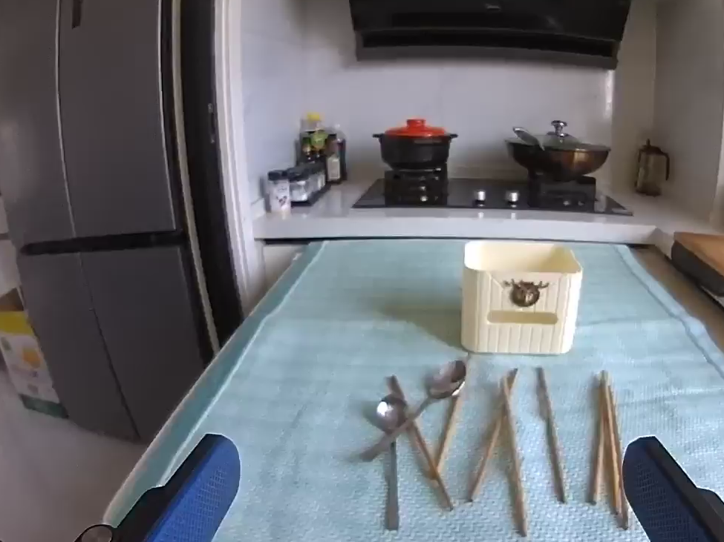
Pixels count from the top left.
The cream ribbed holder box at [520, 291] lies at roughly 23.6 in from the camera.
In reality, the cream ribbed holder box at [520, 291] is 6.3 in wide.
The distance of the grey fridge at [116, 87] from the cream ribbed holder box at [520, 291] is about 44.7 in.
